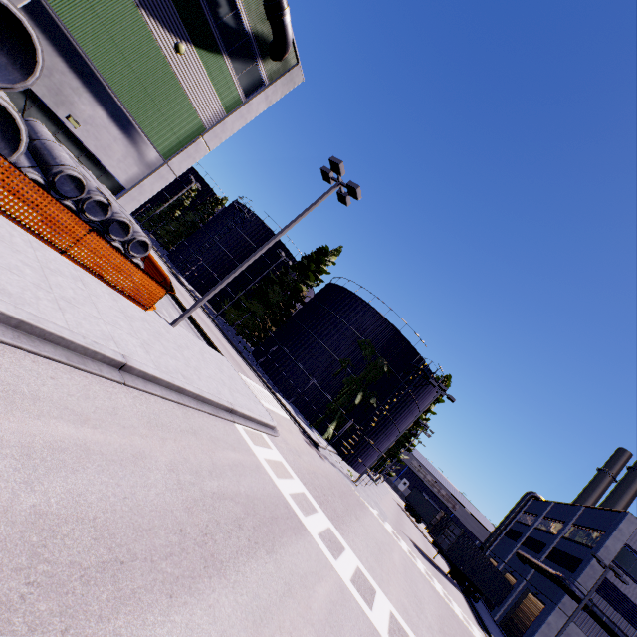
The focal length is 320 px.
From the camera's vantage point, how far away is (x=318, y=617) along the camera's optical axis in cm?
611

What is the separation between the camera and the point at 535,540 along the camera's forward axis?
3750cm

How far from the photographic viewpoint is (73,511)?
11.8 ft

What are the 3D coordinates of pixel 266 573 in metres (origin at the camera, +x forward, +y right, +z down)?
(5.77, -0.95, 4.62)

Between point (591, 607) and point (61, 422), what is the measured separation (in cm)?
3802

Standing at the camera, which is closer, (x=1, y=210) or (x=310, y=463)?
(x=1, y=210)

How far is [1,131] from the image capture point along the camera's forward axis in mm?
9969

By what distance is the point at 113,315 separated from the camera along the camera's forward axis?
28.2ft

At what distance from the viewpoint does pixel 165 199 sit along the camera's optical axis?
48750 millimetres

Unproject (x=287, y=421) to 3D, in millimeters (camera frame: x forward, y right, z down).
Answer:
(20984, -2066, 6787)

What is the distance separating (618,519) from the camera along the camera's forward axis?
2773 cm

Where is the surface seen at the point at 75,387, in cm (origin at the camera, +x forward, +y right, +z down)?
(532, -407, 116)

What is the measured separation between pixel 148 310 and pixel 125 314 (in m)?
2.64

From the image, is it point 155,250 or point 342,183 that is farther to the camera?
point 155,250

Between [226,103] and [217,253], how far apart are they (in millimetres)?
24119

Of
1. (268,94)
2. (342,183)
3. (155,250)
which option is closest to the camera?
(342,183)

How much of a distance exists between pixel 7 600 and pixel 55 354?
12.7ft

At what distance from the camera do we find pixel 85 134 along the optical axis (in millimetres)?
14766

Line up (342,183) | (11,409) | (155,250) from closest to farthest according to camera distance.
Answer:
(11,409) < (342,183) < (155,250)

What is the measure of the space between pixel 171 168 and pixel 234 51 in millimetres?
6915

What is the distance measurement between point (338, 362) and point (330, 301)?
23.5 ft

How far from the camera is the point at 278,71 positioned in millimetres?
18719
